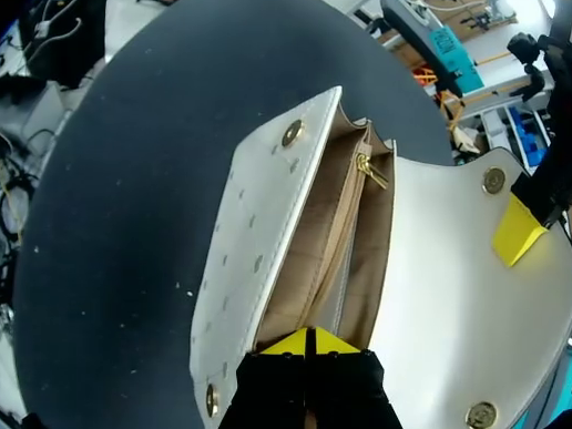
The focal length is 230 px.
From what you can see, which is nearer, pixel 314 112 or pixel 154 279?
pixel 314 112

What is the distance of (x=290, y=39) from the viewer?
0.289 m

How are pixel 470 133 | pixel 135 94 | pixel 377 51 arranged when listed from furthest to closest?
pixel 470 133 → pixel 377 51 → pixel 135 94

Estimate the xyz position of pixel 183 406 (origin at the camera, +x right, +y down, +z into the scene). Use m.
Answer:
(-0.098, 0.163, 0.141)

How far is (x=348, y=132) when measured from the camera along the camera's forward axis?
0.132 meters

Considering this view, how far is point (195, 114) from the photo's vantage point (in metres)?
0.203

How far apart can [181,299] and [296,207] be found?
0.134 m

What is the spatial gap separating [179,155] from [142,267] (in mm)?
99

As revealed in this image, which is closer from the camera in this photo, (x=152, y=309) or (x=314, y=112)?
(x=314, y=112)

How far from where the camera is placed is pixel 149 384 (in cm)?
13.4

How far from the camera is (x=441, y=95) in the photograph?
244.2 cm

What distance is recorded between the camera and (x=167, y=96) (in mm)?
190

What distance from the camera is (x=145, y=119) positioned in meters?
0.177

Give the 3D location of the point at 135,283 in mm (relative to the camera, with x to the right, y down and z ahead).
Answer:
(-120, 49, 153)

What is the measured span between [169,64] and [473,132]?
143.75 inches

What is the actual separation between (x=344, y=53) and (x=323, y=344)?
451mm

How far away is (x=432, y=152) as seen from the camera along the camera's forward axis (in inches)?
17.92

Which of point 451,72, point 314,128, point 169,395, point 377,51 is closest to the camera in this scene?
point 314,128

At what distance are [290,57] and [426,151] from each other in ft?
1.125

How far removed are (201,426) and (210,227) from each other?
188mm

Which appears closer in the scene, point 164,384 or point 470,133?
point 164,384

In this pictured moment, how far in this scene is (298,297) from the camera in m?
0.101

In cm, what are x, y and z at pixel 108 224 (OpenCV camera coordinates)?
(-14.4, 0.3, 14.9)
